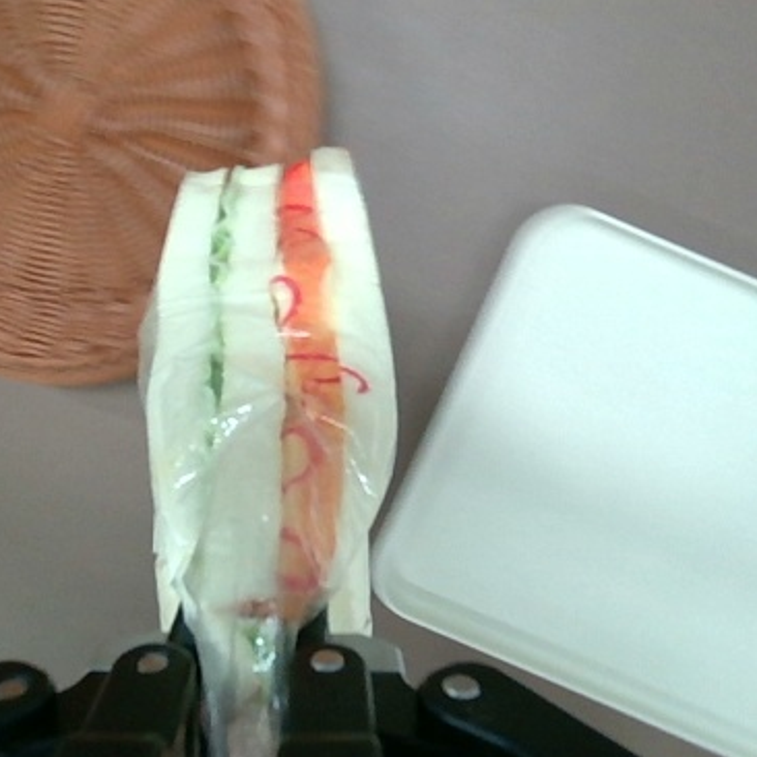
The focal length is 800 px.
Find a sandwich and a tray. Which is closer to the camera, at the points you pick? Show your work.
Sandwich: at (269, 391), depth ~ 16.6 cm
Tray: at (714, 493), depth ~ 46.8 cm
Compare the depths: 16.6 < 46.8
Answer: sandwich
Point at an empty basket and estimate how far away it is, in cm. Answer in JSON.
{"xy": [11, 81], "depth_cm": 45.9}
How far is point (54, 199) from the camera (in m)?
0.466
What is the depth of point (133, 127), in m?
0.455
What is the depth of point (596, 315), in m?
0.459
